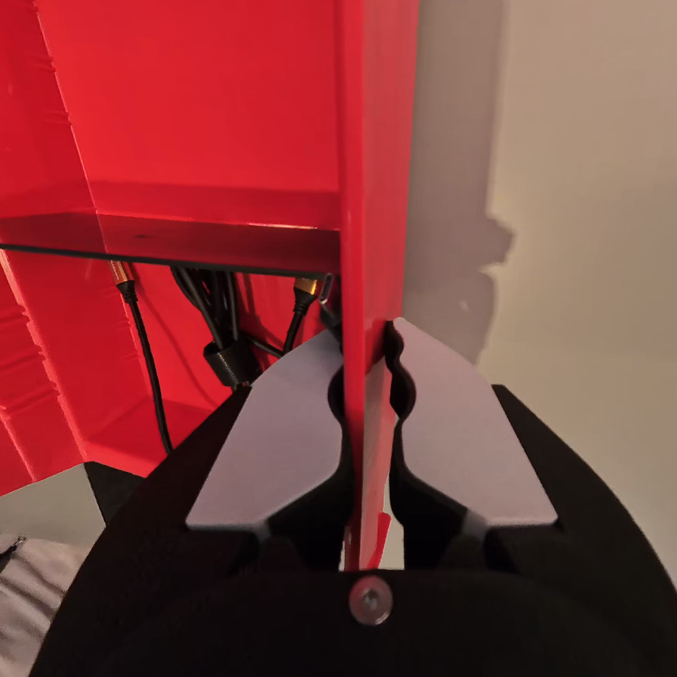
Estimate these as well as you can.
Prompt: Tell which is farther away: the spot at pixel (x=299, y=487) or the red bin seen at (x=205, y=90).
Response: the red bin seen at (x=205, y=90)

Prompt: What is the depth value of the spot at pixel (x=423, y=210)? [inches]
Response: about 7.3 inches

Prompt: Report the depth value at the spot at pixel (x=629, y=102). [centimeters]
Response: about 14.7 centimeters

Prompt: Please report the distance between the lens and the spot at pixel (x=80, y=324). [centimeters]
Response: about 22.7 centimeters

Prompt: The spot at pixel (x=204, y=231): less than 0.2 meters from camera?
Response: yes

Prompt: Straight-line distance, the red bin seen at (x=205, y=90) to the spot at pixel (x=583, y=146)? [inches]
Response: about 6.8 inches

